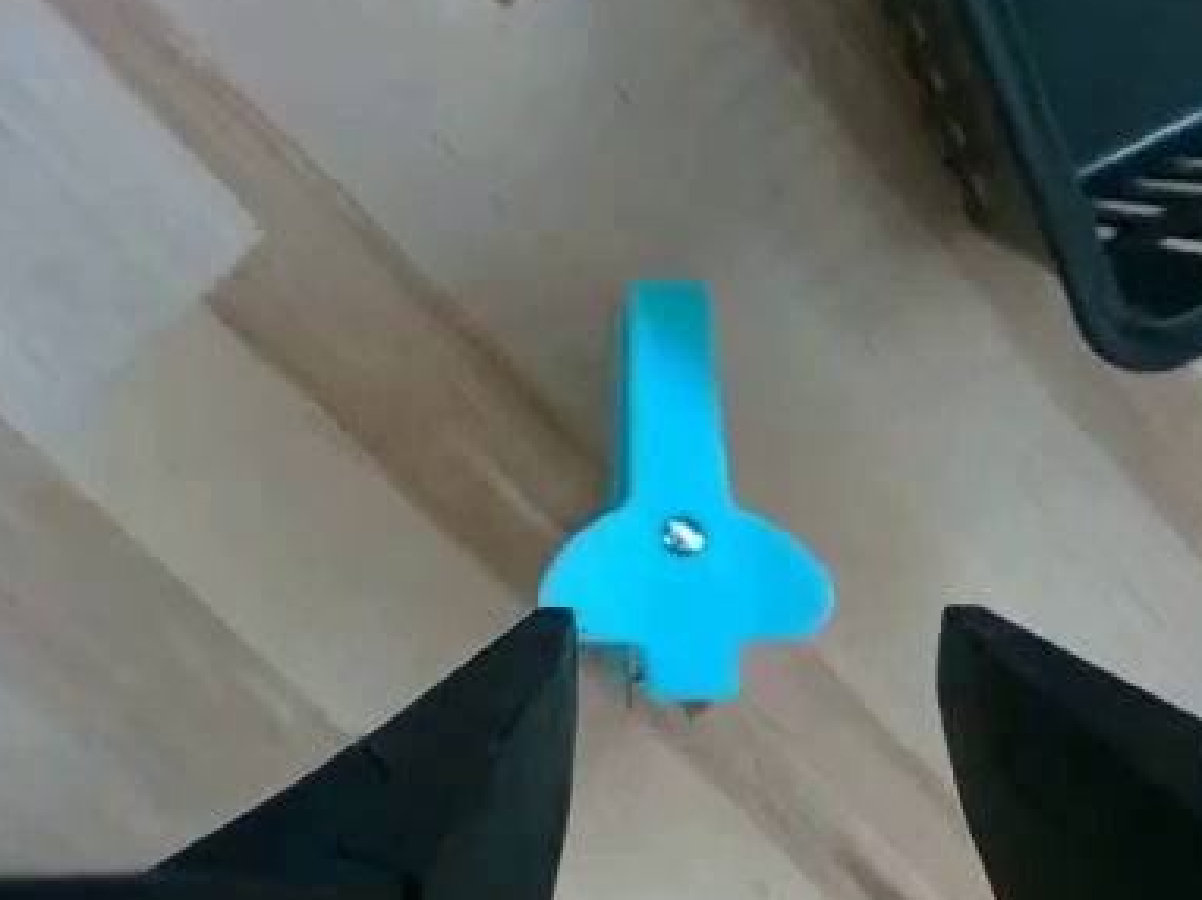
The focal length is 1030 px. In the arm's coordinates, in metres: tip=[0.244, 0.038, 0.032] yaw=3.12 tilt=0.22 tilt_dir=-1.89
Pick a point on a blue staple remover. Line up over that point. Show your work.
Blue staple remover: pixel (674, 542)
Going straight down, the gripper lands at: (755, 614)
Error right in the image ≈ -0.011 m
Error up in the image ≈ 0.010 m
Image right, in the arm's axes = (cos(yaw), sin(yaw)) = (cos(3.12), sin(3.12)) = (-1.000, 0.022)
Image up, in the arm's axes = (-sin(yaw), cos(yaw)) = (-0.022, -1.000)
Move = error right × image right + error up × image up = -0.011 × (-1.000, 0.022) + 0.010 × (-0.022, -1.000) = (0.011, -0.010) m
Goal = tip + move = (0.244, 0.038) + (0.011, -0.010) = (0.255, 0.028) m
Length of the move = √(0.011² + (-0.010)²) = 0.015 m
Already lined up (within 0.02 m)? 0.015 < 0.02, so yes
